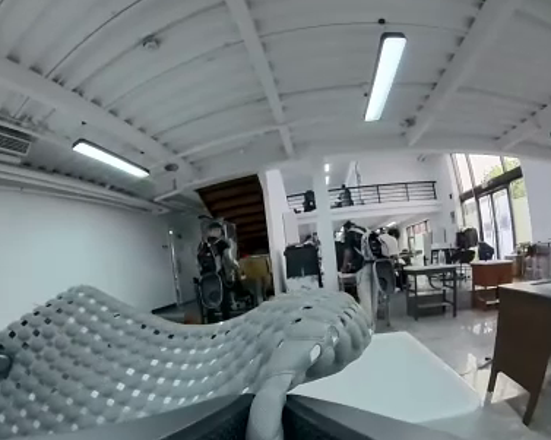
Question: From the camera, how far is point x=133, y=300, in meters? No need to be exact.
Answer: 3.35 meters

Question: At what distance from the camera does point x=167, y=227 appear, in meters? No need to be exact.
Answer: 4.73 meters

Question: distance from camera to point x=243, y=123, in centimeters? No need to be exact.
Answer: 280 centimeters

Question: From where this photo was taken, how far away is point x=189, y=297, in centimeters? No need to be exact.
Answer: 460 centimeters

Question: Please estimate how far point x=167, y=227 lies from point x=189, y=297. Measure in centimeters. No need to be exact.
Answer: 168 centimeters

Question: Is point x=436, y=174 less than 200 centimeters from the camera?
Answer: No

